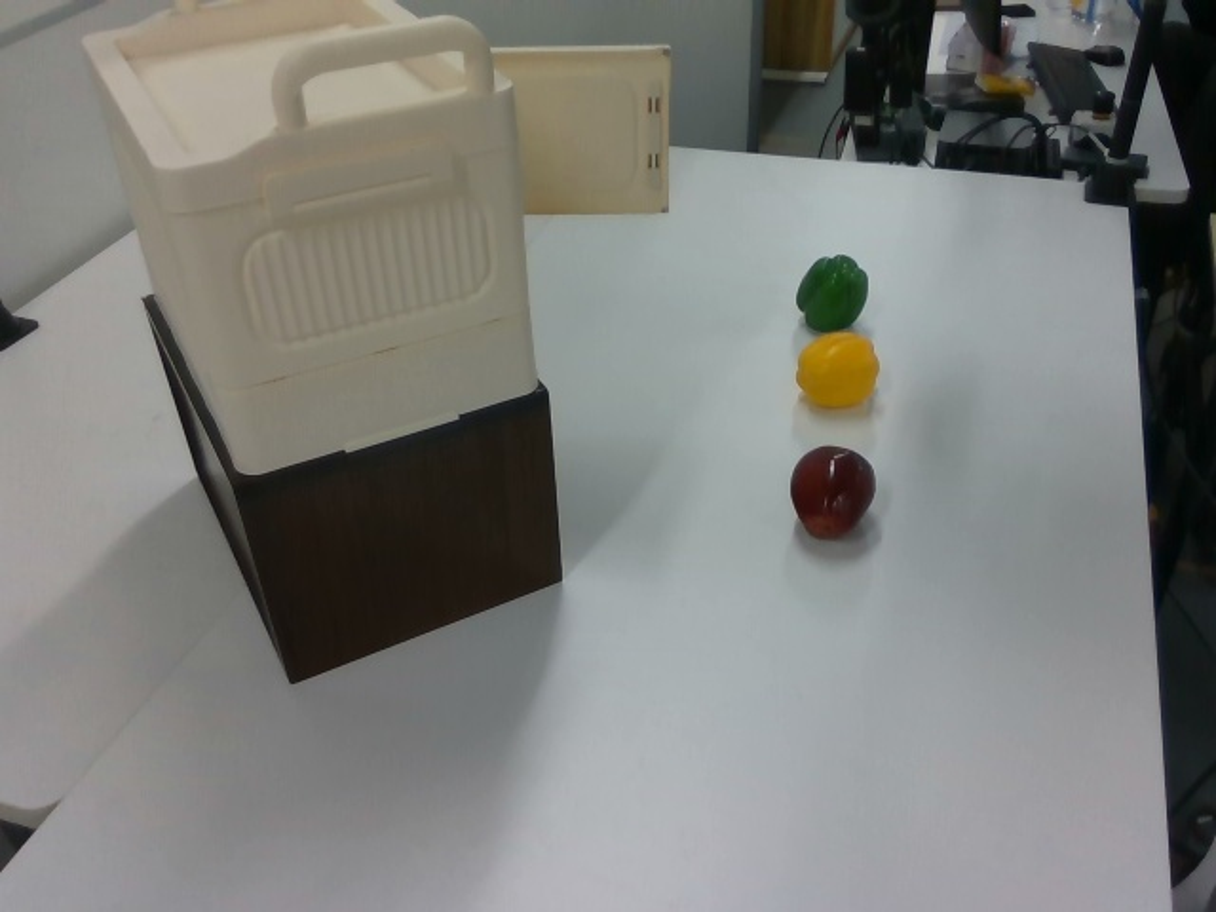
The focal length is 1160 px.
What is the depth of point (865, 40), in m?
1.106
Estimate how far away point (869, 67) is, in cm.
108.6
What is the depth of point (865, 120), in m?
1.140
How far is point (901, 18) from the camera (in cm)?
108.5
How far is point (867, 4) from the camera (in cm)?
108.3
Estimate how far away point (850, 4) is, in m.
1.098
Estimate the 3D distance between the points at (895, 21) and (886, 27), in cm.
1.4
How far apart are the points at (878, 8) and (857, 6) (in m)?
0.021
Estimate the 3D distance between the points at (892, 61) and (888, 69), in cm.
0.9
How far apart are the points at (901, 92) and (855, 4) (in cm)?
14.2
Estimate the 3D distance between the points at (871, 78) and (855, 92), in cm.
3.9
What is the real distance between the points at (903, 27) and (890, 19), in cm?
6.4
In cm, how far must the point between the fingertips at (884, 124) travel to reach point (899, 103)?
4.3
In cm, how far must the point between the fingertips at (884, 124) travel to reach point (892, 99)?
4.4
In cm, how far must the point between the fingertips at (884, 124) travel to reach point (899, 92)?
4.6
